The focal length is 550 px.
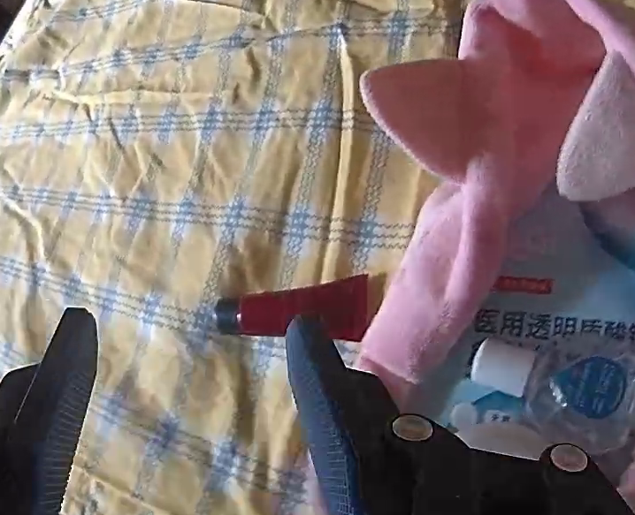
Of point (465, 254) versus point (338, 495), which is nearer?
point (338, 495)

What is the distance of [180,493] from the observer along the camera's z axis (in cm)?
19.4

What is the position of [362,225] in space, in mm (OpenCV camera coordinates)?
(17, -12, 209)

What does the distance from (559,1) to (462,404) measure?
0.130 metres

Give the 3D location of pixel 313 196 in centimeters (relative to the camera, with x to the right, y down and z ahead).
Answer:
(-0.2, -2.4, 21.9)

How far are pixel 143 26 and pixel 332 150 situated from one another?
16.5 centimetres

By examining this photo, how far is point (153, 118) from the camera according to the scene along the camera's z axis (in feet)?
0.888

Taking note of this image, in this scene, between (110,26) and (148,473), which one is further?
(110,26)

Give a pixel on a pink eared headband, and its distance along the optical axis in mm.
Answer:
(556, 124), 180 mm

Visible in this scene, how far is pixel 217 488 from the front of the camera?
0.624 ft

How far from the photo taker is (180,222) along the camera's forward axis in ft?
0.789

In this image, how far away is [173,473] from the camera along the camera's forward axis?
19.7 cm

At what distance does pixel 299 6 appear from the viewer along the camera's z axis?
0.254m

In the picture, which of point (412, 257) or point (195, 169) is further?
point (195, 169)

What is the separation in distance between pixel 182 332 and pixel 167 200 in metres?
0.068

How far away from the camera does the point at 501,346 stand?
0.527ft

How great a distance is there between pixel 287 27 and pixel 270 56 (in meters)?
0.019

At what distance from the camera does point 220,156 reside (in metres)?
0.245
